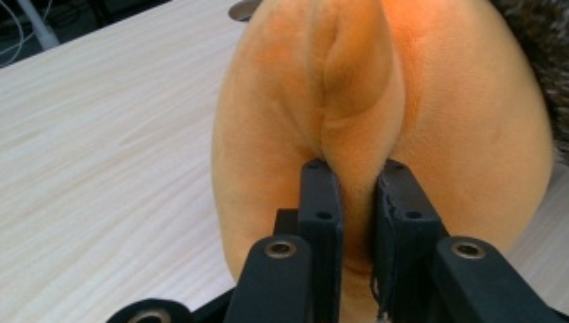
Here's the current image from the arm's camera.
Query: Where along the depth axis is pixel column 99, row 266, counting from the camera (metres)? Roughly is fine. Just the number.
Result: 0.20
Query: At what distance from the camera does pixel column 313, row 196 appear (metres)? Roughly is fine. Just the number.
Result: 0.09
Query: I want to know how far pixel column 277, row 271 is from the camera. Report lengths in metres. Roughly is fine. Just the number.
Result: 0.07
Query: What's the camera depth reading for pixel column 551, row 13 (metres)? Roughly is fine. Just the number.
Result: 0.11
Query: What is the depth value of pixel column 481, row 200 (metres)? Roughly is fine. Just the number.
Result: 0.10
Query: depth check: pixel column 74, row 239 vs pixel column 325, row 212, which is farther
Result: pixel column 74, row 239
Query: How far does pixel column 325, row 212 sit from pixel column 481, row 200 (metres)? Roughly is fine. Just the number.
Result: 0.05
